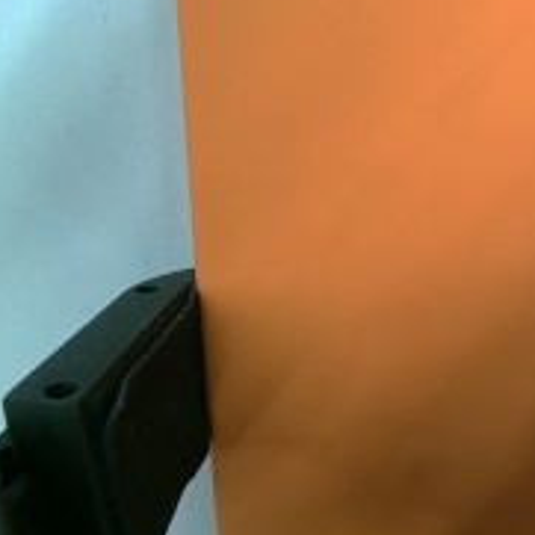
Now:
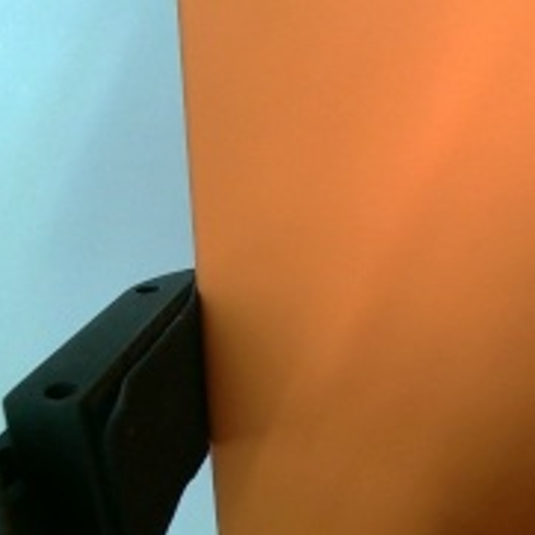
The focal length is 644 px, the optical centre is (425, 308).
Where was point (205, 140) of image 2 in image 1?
moved
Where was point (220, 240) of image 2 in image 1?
moved
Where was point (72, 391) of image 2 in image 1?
on the gripper
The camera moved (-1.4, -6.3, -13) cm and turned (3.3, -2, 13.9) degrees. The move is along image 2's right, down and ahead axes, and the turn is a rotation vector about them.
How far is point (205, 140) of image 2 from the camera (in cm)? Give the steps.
In image 1: it moved, so can't triangulate
Depth by eye ~ 7.7 cm
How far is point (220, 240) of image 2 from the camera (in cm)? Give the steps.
In image 1: it moved, so can't triangulate
Depth by eye ~ 8.0 cm
